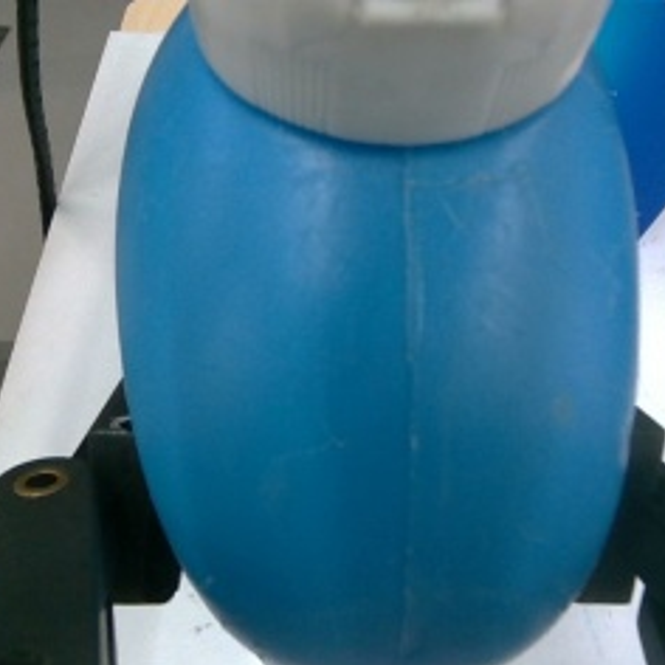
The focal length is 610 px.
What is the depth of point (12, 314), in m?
1.217
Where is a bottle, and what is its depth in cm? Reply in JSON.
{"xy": [378, 317], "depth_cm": 5.5}
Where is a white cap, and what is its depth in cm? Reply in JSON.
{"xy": [378, 71], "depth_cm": 4.7}
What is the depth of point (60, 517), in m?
0.065
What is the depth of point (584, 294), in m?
0.057
